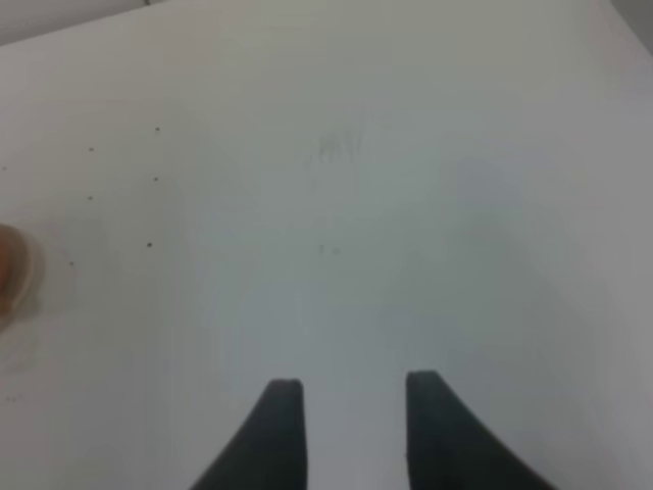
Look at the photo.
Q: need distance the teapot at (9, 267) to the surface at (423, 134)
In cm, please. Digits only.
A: 32.3
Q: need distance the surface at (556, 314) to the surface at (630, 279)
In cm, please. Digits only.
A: 5.1
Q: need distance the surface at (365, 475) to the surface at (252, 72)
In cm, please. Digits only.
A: 36.0
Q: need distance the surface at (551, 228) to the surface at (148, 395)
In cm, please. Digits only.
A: 28.6
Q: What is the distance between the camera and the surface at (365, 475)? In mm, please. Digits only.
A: 353
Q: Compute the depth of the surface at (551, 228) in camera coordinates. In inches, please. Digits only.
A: 16.3
